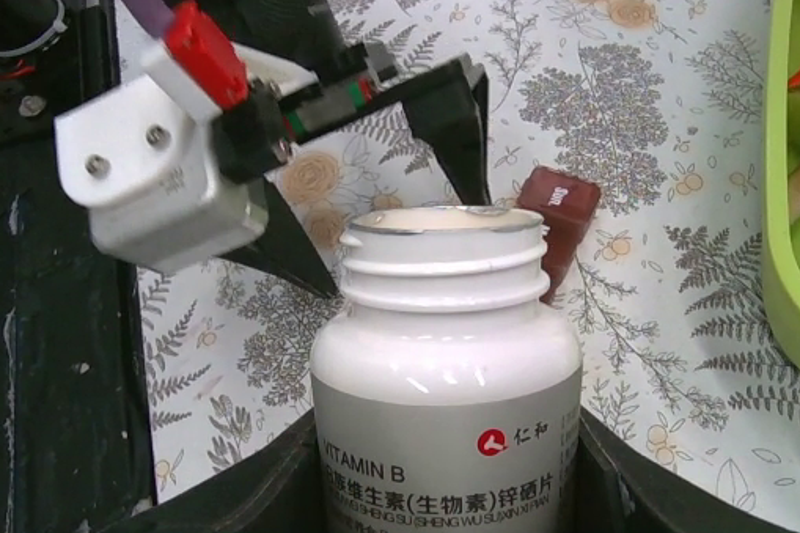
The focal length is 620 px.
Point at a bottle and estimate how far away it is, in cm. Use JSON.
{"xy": [447, 376], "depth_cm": 9.4}
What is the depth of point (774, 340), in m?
0.305
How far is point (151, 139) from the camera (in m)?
0.156
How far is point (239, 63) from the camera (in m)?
0.158
